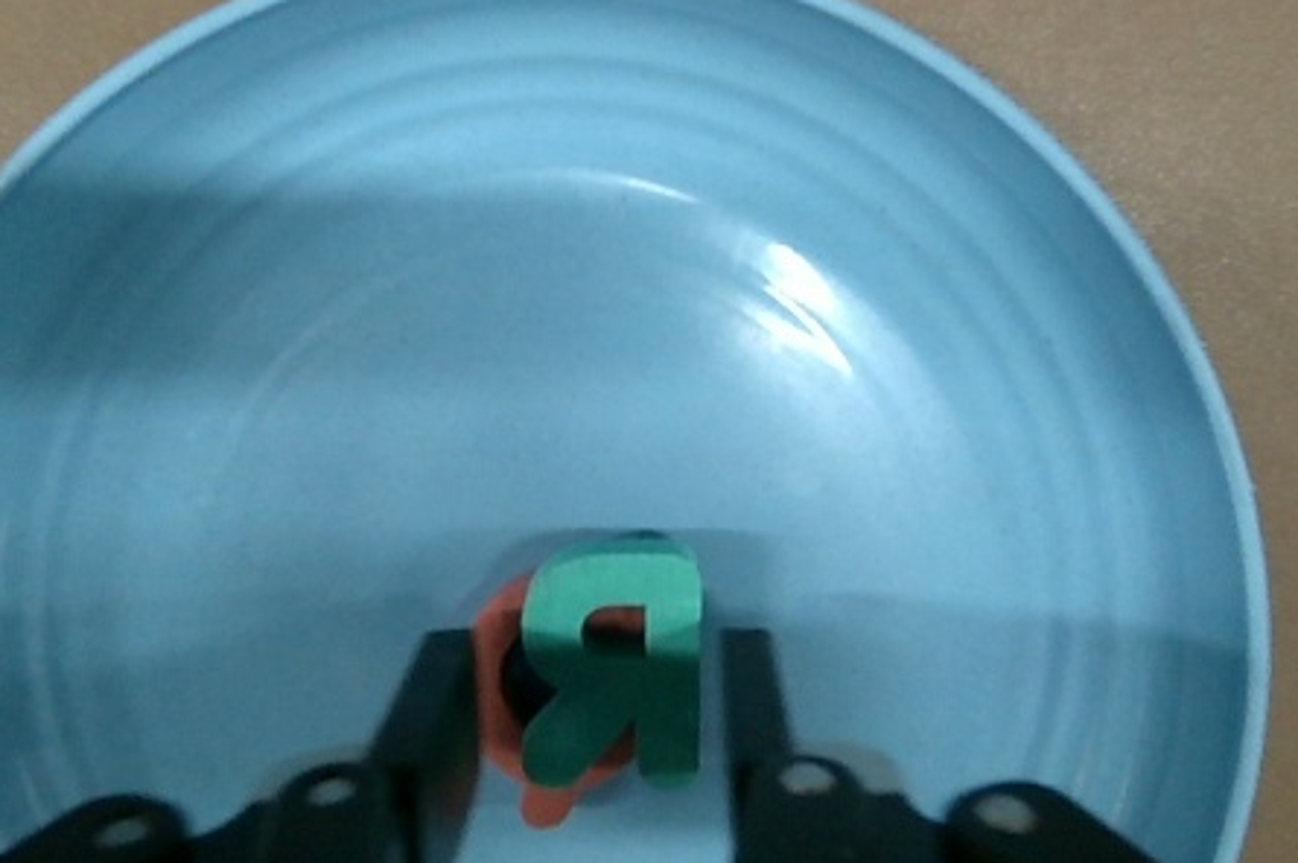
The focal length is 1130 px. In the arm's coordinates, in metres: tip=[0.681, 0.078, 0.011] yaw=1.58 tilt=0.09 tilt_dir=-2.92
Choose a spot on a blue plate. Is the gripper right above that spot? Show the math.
Blue plate: pixel (462, 258)
Going straight down, the gripper lands at: (597, 686)
Error right in the picture ≈ -0.019 m
Error up in the picture ≈ 0.062 m
Picture right, in the arm's axes = (cos(yaw), sin(yaw)) = (cos(1.58), sin(1.58)) = (-0.009, 1.000)
Picture up, in the arm's axes = (-sin(yaw), cos(yaw)) = (-1.000, -0.009)
Move = error right × picture right + error up × picture up = -0.019 × (-0.009, 1.000) + 0.062 × (-1.000, -0.009) = (-0.062, -0.020) m
Target = tip + move = (0.681, 0.078) + (-0.062, -0.020) = (0.619, 0.058) m
Length of the move = √((-0.062)² + (-0.020)²) = 0.065 m
Lined up (within 0.02 m)? 0.065 ≥ 0.02, so no
